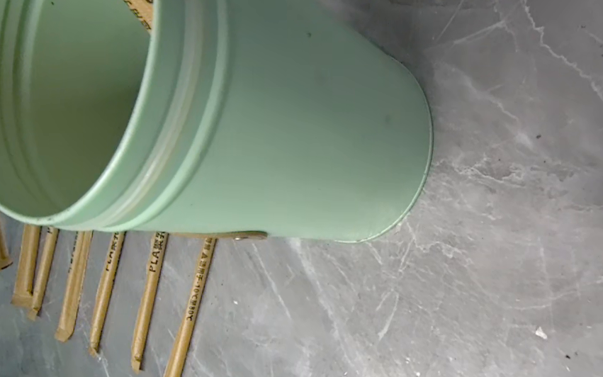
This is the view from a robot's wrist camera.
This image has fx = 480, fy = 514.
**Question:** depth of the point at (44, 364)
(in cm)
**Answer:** 46 cm

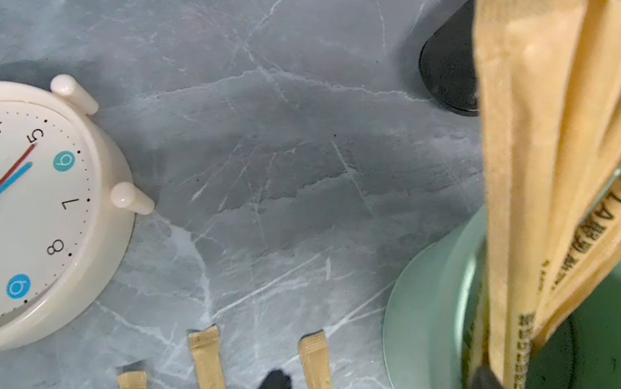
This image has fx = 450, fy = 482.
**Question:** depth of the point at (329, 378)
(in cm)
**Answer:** 24 cm

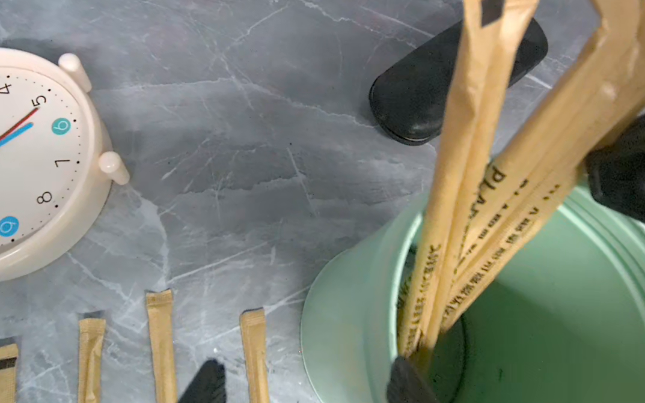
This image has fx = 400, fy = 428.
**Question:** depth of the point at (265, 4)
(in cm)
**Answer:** 31 cm

